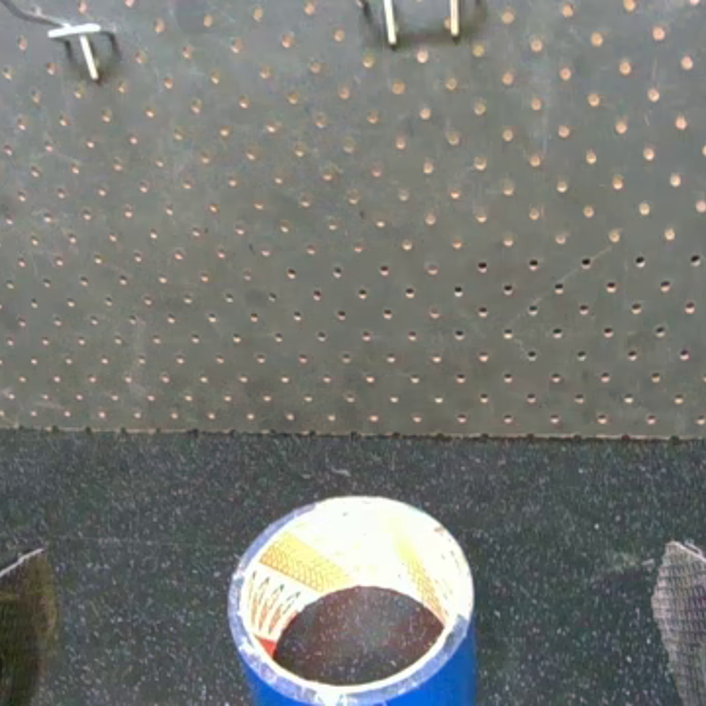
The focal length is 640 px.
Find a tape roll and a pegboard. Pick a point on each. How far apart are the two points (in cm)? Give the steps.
Tape roll: pixel (350, 548), depth ≈ 27.5 cm
Pegboard: pixel (599, 222), depth ≈ 30.8 cm
Offset across the image ≈ 18.9 cm
Depth offset = 30.8 - 27.5 = 3.3 cm
Distance = √(offset across the image² + depth offset²) = √(18.9² + 3.3²) = 19.2 cm
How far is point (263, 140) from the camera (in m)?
0.322
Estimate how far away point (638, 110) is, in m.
0.284
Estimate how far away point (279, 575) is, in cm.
25.9
